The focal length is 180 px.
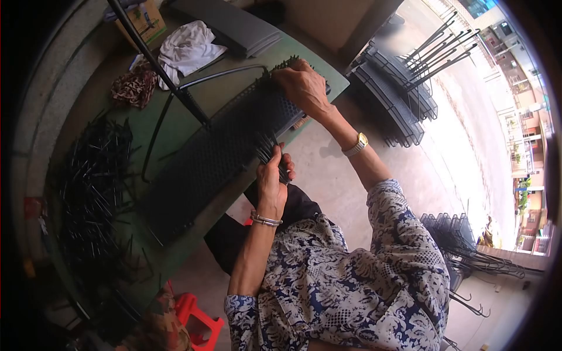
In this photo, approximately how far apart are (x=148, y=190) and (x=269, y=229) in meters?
0.331

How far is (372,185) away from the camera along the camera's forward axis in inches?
15.18

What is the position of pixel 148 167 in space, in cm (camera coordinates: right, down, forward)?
(-35.0, -2.9, 36.2)

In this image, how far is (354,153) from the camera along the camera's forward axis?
0.358 metres

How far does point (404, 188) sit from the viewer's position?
1.344 meters

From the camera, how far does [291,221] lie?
0.523 metres

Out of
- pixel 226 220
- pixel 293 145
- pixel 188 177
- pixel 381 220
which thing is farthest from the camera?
pixel 293 145

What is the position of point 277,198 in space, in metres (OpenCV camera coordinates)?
(-0.015, 0.036, 0.333)

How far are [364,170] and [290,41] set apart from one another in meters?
0.509

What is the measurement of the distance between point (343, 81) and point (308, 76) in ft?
0.976

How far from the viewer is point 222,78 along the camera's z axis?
18.67 inches

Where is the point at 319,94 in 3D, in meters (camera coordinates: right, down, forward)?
(0.066, -0.167, 0.319)

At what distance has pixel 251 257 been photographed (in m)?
0.321

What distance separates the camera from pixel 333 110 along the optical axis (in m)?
0.332

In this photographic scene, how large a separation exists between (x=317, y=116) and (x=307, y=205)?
281 mm

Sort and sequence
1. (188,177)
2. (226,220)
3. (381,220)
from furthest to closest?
1. (226,220)
2. (188,177)
3. (381,220)

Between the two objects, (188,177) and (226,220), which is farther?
(226,220)

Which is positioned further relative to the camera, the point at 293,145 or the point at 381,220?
the point at 293,145

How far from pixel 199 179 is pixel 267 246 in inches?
8.53

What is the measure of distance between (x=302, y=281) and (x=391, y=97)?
112.0cm

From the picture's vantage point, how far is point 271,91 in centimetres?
41.1

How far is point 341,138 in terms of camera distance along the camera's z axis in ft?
1.130
